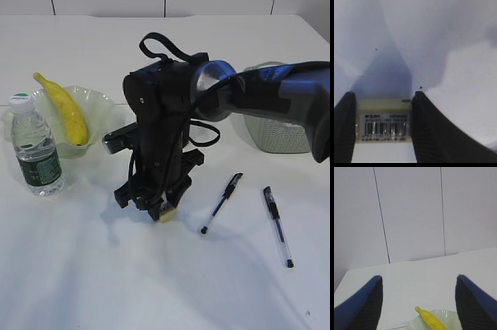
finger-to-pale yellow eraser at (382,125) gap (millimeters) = 15
